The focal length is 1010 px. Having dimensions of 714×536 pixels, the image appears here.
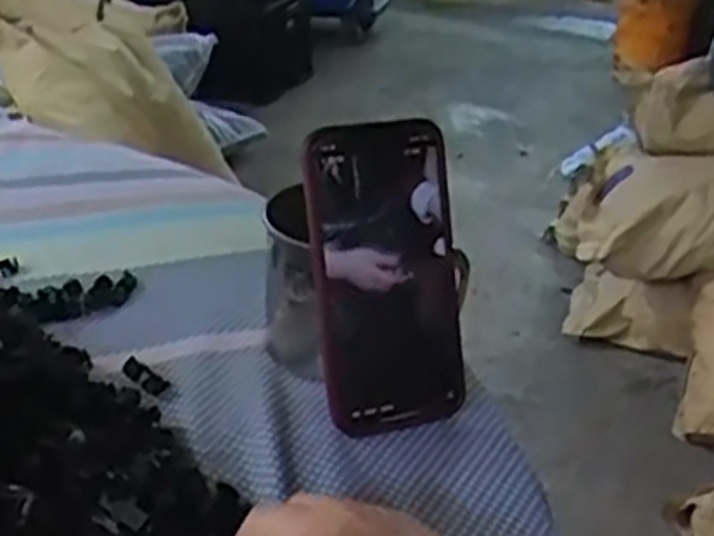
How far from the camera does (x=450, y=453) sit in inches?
20.75

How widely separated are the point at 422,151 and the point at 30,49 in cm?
204.6

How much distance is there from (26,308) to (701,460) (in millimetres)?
1486

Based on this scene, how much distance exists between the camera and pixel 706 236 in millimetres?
1928

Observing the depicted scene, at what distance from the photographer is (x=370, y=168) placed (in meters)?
0.52

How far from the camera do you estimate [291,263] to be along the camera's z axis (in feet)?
1.81

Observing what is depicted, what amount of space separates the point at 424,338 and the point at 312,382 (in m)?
0.07

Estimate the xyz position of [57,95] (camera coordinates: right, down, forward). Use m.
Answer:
(-0.692, -0.398, 2.352)

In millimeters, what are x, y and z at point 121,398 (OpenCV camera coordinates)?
(-120, 67, 518)

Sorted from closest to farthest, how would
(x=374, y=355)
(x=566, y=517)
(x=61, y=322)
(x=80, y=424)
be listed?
(x=80, y=424), (x=374, y=355), (x=61, y=322), (x=566, y=517)

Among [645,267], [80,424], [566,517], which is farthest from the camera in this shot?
[645,267]

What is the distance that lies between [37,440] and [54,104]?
2038mm

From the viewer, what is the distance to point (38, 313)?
61.3 centimetres

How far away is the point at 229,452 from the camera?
0.51 meters

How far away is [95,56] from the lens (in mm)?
2303

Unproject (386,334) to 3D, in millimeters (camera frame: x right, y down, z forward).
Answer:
(16, 35, 535)

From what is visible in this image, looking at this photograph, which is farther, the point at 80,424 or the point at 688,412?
the point at 688,412

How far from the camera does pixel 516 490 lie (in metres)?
0.51

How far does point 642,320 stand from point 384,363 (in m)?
1.73

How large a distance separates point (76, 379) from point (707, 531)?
4.067 feet

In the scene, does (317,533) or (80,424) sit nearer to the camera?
(317,533)

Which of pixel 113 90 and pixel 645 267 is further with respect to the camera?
pixel 113 90

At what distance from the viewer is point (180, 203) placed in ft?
2.52
